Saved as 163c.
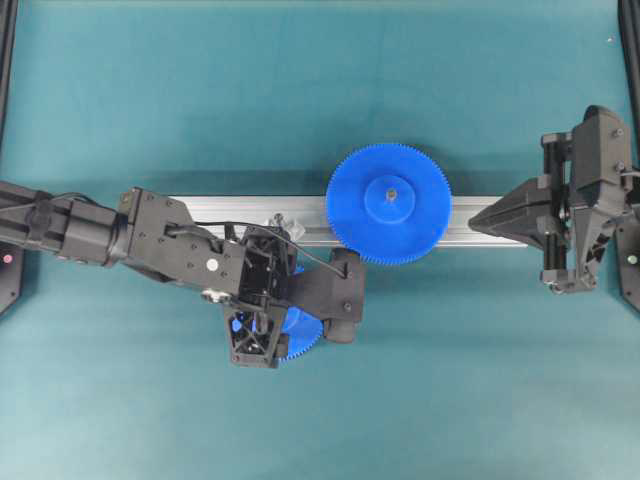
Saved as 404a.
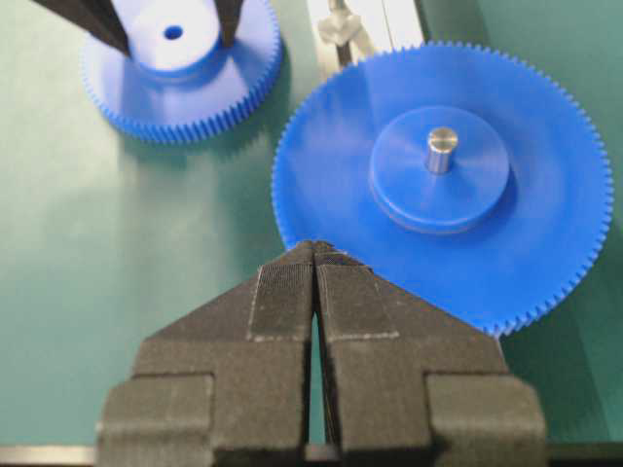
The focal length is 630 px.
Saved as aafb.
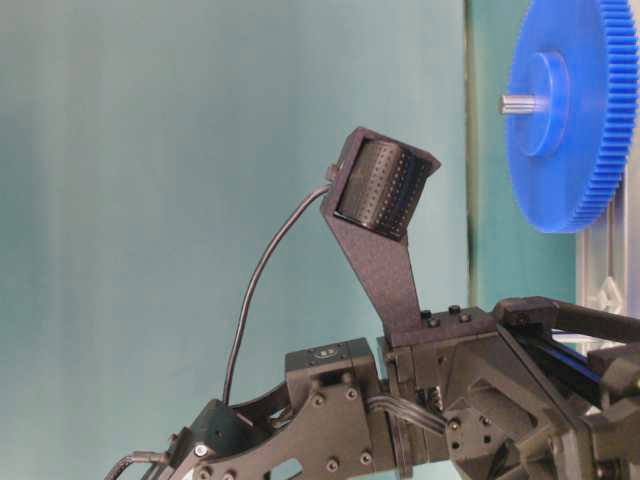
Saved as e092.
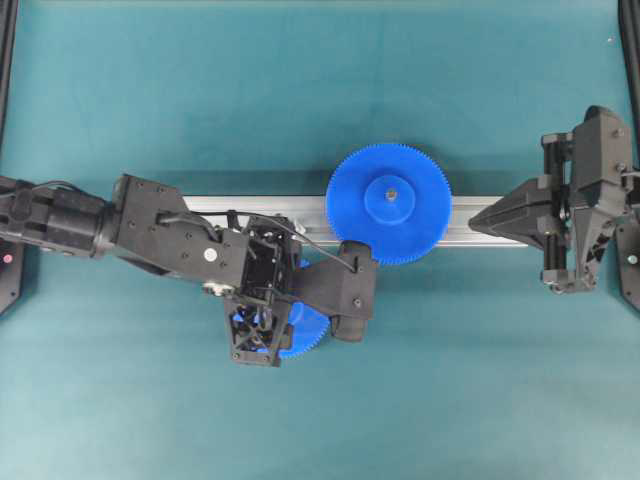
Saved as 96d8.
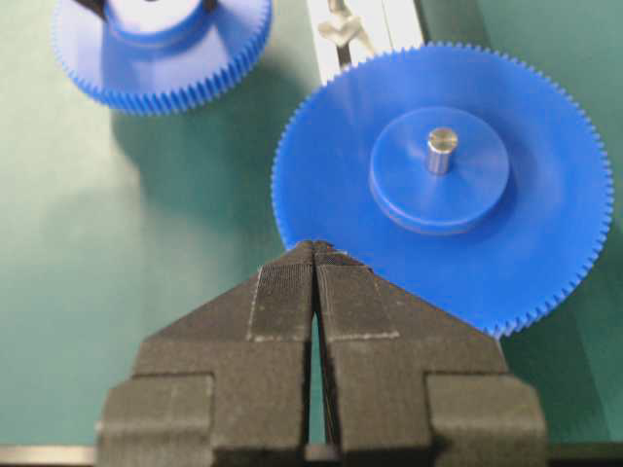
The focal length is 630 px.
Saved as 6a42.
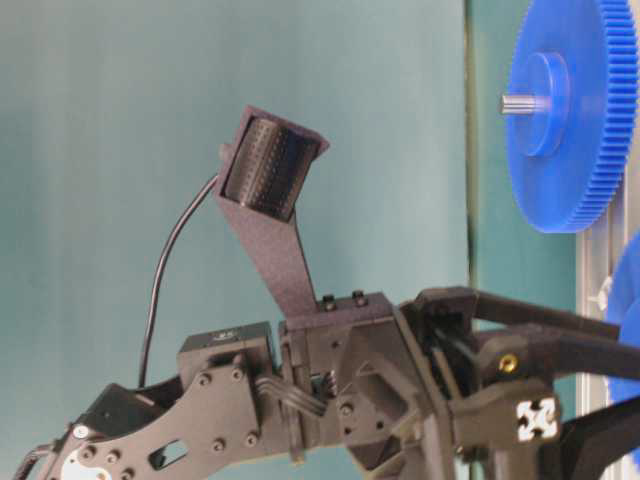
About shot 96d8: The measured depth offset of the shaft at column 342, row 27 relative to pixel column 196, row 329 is 24.1 centimeters.
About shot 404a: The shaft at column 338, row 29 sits 34.0 centimeters from the camera.
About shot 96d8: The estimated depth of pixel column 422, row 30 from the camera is 35.1 centimeters.
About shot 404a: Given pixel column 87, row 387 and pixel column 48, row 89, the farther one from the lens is pixel column 48, row 89.
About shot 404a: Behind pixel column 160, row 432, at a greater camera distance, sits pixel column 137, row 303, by 23.6 centimeters.
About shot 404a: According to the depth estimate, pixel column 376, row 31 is 34.4 centimeters from the camera.
